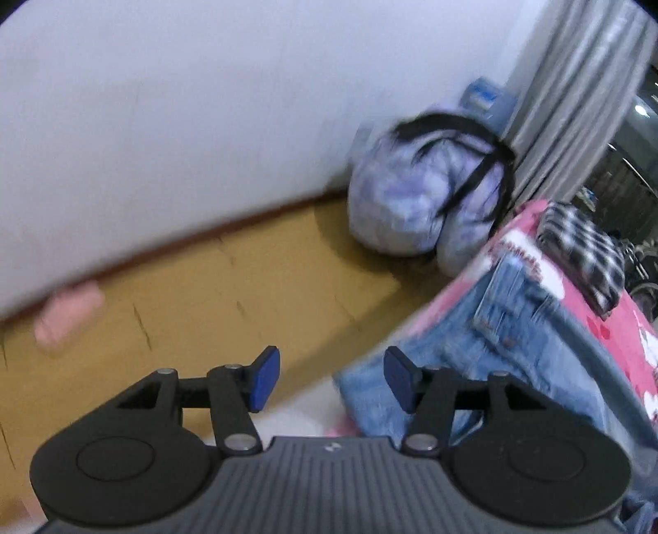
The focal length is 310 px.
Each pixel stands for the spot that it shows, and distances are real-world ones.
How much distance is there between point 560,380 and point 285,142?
88.3 centimetres

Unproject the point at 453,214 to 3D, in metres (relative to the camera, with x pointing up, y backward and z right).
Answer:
(0.181, -0.769, 0.325)

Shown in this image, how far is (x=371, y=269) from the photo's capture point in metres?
1.053

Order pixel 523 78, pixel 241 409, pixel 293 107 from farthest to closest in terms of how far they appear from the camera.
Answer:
pixel 523 78 > pixel 293 107 > pixel 241 409

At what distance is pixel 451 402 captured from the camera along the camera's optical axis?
77mm

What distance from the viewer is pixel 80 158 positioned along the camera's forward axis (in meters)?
0.450

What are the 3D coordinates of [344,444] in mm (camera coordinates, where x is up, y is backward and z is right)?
(-35, -60, 3)

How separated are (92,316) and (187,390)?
0.858m

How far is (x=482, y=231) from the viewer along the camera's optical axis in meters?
0.758

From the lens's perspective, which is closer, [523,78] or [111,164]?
[111,164]

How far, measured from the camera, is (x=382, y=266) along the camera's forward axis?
1.072 meters

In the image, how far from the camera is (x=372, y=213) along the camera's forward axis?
0.852m

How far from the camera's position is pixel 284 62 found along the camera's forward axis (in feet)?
2.064

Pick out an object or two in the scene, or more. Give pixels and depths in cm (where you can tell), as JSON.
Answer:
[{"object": "pink patterned bedsheet", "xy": [625, 345]}, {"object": "white wall", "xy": [165, 123], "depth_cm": 55.4}]

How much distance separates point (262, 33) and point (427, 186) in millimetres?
569

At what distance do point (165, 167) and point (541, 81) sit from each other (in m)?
1.785

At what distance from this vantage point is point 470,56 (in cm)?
102.0
